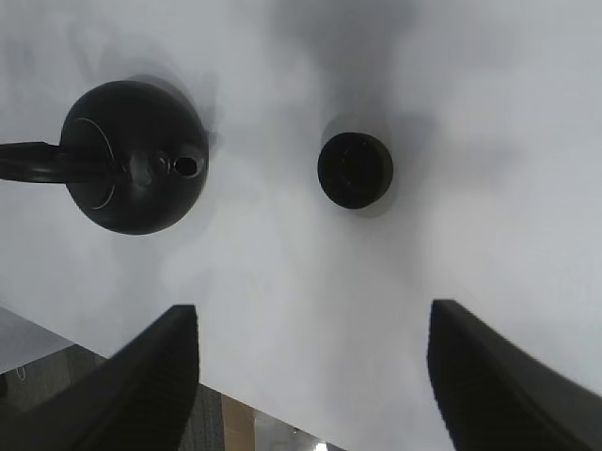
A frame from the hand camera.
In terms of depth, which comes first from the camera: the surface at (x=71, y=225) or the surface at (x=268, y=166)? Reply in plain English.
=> Of the two, the surface at (x=71, y=225) and the surface at (x=268, y=166), the one nearest the camera is the surface at (x=268, y=166).
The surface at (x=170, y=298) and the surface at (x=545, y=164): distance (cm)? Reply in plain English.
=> distance from the surface at (x=170, y=298) to the surface at (x=545, y=164) is roughly 34.5 centimeters
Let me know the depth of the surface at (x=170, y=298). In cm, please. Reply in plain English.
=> Relative to the camera, the surface at (x=170, y=298) sits at a depth of 46.0 centimeters.
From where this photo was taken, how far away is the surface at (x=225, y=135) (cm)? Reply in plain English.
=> Relative to the camera, the surface at (x=225, y=135) sits at a depth of 39.7 centimeters.
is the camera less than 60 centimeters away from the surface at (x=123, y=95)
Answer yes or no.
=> Yes
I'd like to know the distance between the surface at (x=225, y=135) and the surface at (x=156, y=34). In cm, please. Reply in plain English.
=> Measured in 3D, the distance from the surface at (x=225, y=135) to the surface at (x=156, y=34) is 11.6 centimeters.
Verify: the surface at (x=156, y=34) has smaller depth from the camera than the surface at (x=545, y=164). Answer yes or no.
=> No
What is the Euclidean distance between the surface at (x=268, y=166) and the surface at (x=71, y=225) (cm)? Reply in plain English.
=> Going straight from the surface at (x=268, y=166) to the surface at (x=71, y=225) covers 27.4 centimeters.
